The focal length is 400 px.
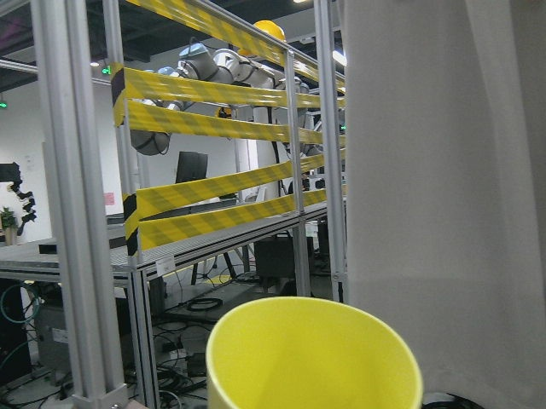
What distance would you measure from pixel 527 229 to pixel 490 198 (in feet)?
0.25

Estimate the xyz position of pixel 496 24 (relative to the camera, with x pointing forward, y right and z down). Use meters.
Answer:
(0.606, 0.343, -0.280)

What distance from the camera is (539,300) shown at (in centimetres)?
63.8

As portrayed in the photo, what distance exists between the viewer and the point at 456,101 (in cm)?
68.8

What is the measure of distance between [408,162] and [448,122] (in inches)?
3.92

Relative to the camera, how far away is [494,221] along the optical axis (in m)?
0.68

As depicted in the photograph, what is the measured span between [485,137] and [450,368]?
1.461 ft

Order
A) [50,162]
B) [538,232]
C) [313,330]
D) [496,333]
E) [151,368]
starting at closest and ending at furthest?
[313,330], [50,162], [538,232], [496,333], [151,368]

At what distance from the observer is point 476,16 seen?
2.007 feet

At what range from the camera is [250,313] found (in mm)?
159

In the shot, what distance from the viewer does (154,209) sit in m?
1.32

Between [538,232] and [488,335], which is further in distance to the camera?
[488,335]

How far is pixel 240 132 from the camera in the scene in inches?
70.33

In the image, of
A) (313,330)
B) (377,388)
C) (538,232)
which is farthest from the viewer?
(538,232)

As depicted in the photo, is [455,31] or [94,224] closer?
[94,224]

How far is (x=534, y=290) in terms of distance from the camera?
641 mm

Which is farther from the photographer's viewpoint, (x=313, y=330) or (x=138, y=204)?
(x=138, y=204)

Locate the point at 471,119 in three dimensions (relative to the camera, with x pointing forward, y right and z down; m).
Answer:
(0.677, 0.339, -0.148)

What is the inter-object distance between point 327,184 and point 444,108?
0.28 meters

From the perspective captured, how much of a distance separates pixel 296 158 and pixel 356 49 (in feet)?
4.78

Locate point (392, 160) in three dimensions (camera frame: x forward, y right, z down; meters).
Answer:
(0.771, 0.233, -0.089)

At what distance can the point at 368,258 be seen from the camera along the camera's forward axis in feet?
2.67

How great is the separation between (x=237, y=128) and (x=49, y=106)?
147.3 centimetres
